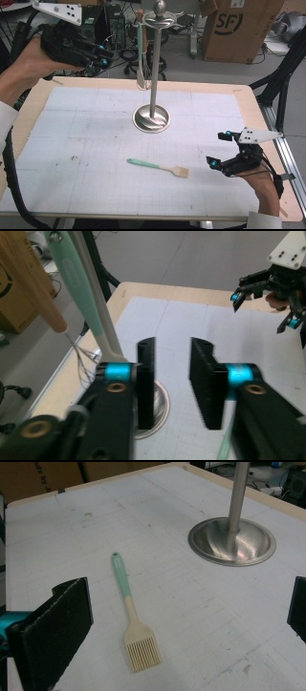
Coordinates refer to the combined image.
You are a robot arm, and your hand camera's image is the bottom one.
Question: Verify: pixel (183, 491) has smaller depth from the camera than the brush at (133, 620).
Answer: No.

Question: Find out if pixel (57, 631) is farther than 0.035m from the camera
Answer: Yes.

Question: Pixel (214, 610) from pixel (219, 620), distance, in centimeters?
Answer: 1.6

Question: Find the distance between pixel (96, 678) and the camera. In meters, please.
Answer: 0.210

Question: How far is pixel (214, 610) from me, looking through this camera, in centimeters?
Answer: 25.1

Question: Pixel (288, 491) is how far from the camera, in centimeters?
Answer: 141.1

